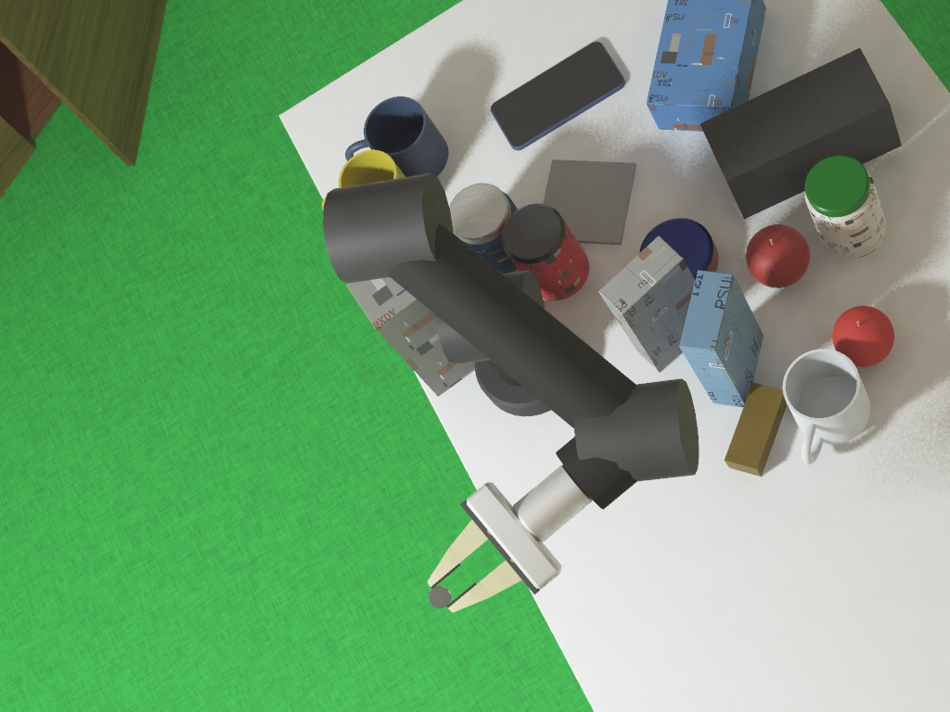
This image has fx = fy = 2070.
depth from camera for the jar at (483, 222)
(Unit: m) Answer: 2.33 m.
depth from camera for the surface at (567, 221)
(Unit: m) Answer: 2.41 m.
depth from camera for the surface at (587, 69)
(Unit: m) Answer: 2.47 m.
